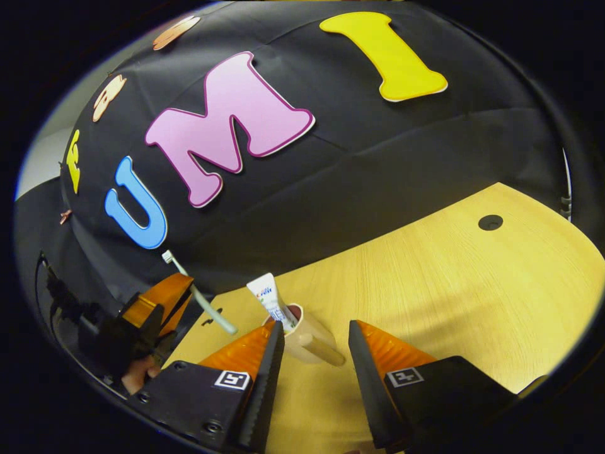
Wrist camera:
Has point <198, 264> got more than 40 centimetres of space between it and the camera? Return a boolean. true
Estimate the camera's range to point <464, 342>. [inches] 5.7 inches
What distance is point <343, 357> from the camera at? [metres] 0.232 metres
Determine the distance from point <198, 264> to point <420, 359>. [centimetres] 68.3 centimetres
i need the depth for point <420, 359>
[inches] 2.8 inches
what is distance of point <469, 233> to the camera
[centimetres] 28.8 centimetres
